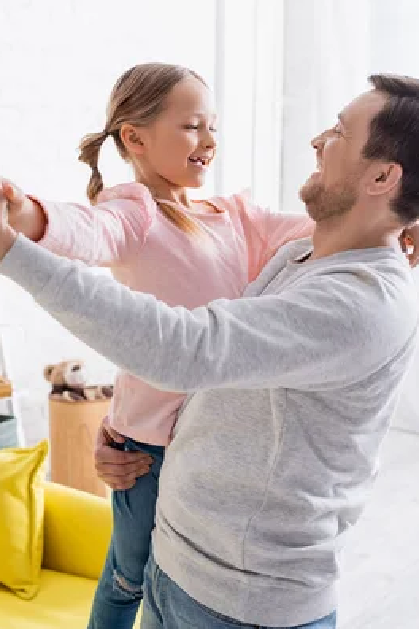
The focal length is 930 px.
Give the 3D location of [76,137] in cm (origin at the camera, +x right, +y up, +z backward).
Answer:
(-60, 80, -421)

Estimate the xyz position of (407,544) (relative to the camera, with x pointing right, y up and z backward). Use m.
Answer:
(0.70, -0.82, -3.35)

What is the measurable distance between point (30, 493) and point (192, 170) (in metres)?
1.04

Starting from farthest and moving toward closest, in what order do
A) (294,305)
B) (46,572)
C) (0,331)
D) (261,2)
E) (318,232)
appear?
(261,2) → (0,331) → (46,572) → (318,232) → (294,305)

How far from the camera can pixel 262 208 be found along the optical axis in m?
1.55

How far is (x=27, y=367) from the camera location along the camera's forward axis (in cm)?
416

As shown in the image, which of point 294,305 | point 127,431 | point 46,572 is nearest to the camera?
point 294,305

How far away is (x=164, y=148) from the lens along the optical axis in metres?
1.38

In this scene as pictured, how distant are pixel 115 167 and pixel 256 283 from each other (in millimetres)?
3297

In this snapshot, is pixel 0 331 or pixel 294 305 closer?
pixel 294 305

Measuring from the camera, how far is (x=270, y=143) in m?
5.14

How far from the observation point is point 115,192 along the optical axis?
1.32 meters

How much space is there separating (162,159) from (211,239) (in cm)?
14

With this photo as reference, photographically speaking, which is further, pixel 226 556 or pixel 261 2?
pixel 261 2

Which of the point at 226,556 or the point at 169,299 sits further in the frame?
the point at 169,299

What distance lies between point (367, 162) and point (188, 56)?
12.4 ft

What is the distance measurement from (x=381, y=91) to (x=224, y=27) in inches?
152

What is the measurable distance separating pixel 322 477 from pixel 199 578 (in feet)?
0.67

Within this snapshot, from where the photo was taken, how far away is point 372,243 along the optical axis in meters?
1.16

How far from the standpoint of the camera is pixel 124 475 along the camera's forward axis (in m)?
1.43

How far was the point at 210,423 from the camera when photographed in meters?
1.16

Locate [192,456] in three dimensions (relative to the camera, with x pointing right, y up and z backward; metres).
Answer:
(-0.02, -0.18, -1.17)

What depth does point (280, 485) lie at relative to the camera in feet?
3.58
